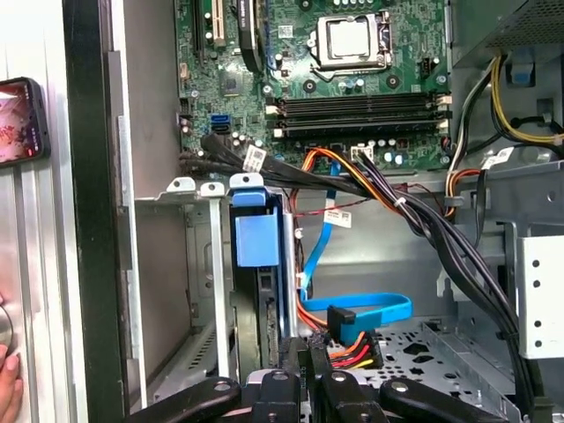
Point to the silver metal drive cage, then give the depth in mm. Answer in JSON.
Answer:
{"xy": [198, 264], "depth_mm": 335}

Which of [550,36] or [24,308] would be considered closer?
[550,36]

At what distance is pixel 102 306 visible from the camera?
167 millimetres

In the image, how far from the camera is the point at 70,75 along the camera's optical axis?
0.536 feet

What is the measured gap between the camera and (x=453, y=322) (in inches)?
12.79

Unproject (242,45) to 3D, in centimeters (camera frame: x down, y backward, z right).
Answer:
(-12.4, -25.1, -2.8)

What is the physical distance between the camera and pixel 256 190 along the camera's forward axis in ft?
0.592

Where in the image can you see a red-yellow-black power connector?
[352,348]

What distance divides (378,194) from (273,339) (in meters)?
0.135

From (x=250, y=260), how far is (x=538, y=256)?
14.2cm

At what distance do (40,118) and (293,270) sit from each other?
30.1 cm

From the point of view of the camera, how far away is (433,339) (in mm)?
292

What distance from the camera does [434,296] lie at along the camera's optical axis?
0.332 m

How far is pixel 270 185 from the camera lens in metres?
0.261

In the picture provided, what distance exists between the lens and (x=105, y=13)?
0.166 metres

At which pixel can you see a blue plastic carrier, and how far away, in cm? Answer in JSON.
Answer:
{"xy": [257, 264], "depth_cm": 18.0}

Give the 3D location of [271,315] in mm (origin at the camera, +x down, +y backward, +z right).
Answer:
(53, -187, -5)

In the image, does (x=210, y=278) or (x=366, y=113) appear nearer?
(x=366, y=113)

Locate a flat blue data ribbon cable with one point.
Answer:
(367, 309)

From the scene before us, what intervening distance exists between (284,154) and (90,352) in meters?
0.214

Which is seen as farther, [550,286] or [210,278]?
[210,278]
